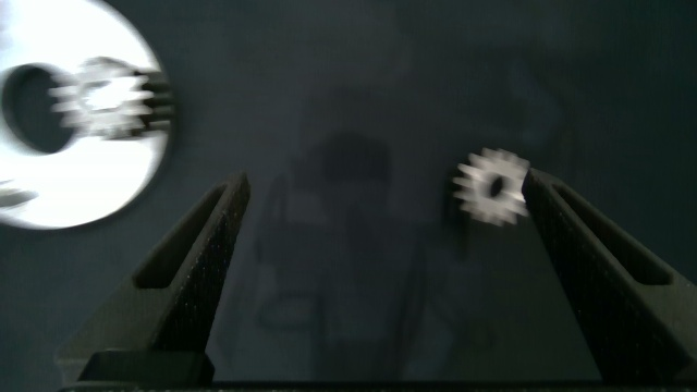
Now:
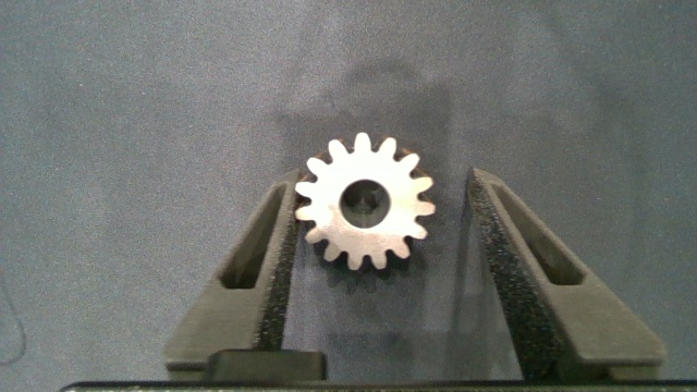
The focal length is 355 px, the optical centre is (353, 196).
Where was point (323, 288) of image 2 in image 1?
[442, 240]
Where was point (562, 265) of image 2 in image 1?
on the gripper
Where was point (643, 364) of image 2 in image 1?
on the gripper
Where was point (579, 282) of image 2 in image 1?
on the gripper
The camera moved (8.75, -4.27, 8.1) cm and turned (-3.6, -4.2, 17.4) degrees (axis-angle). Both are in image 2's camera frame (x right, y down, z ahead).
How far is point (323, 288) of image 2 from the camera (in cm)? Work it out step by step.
Same point in image 1: (442, 240)
Lens distortion: small
Without the rotation = (442, 240) rotated by (3.6, 4.2, -17.4) degrees = (475, 185)
Parallax in x = 475 − 323 = 152 px
Pixels from centre = 475 − 353 = 122 px
Depth = (focal length × move right − pixels from centre × move ahead) ÷ parallax = (355 × 8.75 − 122 × 8.1) ÷ 152 = (3106.25 − 988.2) ÷ 152 = 2118.05 ÷ 152 = 13.9 cm
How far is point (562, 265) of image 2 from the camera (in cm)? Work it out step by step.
Same point in image 1: it moves with the camera, so can't triangulate
Depth ≈ 8.5 cm
